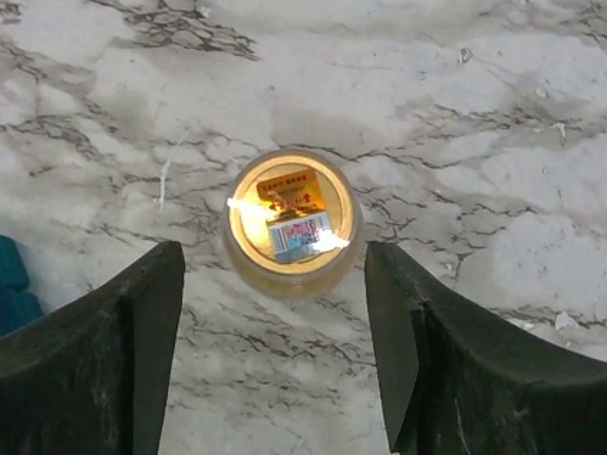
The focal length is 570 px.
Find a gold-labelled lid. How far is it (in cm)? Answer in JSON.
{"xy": [250, 217], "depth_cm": 16.6}
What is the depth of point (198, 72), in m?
0.276
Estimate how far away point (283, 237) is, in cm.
16.3
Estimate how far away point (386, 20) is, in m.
0.282
